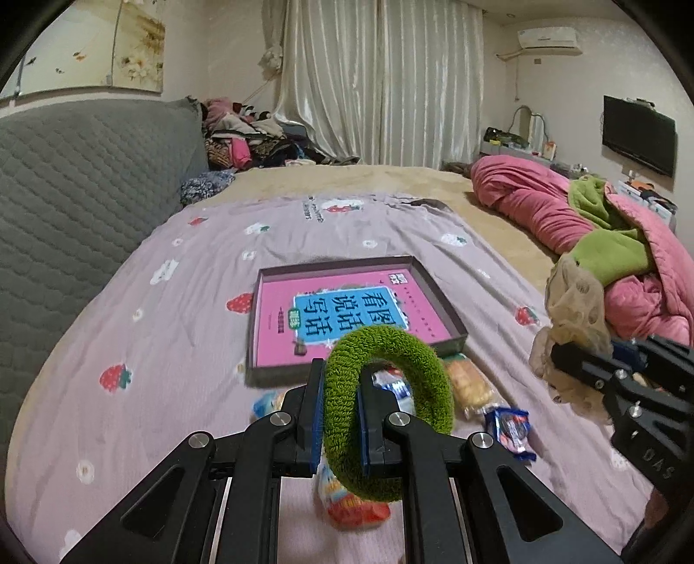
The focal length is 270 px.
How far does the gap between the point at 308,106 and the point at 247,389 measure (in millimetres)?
2564

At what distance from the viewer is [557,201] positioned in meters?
0.635

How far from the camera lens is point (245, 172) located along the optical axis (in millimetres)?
1465

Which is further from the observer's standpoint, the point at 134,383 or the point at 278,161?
the point at 278,161

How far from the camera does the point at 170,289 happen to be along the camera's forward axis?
46.2 cm

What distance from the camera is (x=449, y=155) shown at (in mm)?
2563

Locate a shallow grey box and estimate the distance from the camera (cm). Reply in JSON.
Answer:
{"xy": [438, 295], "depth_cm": 43.5}

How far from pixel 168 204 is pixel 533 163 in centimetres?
148.8

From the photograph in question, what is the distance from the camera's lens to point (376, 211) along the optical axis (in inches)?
30.17

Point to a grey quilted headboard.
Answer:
(78, 182)

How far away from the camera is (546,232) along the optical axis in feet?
2.059

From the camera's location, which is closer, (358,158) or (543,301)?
(543,301)

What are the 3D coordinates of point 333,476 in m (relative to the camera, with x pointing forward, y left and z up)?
(0.192, 0.008, -0.152)

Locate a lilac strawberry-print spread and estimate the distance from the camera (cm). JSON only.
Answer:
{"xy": [174, 330], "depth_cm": 37.6}

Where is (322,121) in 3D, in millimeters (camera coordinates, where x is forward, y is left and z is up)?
(2135, 194, 1658)

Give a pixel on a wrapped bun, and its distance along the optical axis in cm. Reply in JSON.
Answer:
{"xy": [469, 382], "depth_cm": 28.2}

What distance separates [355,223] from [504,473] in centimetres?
67.5

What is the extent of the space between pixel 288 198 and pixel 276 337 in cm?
63.0

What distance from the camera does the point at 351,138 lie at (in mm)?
2299

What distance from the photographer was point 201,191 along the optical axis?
1.040m

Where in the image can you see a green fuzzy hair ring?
(417, 369)

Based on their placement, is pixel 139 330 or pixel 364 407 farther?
pixel 139 330
